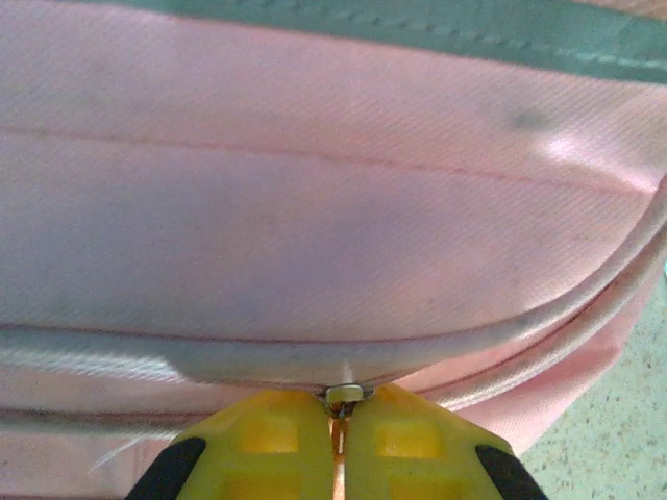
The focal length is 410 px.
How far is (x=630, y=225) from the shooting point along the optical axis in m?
0.077

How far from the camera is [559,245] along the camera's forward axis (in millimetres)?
74

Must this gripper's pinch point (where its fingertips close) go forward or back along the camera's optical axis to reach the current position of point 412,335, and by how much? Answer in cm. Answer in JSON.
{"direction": "back", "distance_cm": 2.1}

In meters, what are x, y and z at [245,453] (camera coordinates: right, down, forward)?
(-0.013, 0.031, 0.061)

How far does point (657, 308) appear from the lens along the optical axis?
0.715ft

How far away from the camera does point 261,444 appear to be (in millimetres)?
71

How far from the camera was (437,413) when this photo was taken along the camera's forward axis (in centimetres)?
7.2

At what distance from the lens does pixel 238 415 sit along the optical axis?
7.1 centimetres

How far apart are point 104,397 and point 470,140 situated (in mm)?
83

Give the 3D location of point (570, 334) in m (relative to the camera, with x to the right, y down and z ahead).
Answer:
(0.051, 0.019, 0.087)

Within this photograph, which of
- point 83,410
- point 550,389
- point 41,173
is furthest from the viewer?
point 550,389

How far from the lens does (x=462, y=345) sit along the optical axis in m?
0.074

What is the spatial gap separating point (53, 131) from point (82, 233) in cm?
1.5

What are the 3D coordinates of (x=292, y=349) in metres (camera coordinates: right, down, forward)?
(-0.007, 0.017, 0.068)

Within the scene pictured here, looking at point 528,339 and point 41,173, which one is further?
point 528,339

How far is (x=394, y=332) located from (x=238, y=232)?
3.2 cm

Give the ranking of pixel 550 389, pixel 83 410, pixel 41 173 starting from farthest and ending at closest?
pixel 550 389 > pixel 83 410 > pixel 41 173

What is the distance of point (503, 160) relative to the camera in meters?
0.070

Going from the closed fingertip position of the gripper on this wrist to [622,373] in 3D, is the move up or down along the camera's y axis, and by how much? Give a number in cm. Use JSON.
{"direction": "down", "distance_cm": 3.3}

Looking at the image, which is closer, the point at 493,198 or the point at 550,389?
the point at 493,198

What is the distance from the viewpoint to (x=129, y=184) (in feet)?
0.202

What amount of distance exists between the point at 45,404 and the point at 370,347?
65mm

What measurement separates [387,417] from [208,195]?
4.8cm

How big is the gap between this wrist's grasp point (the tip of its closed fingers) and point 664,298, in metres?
0.218

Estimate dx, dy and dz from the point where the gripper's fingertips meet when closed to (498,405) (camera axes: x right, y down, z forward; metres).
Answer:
(0.042, 0.007, 0.013)

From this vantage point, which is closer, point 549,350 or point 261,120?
point 261,120

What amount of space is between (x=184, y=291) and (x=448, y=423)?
49mm
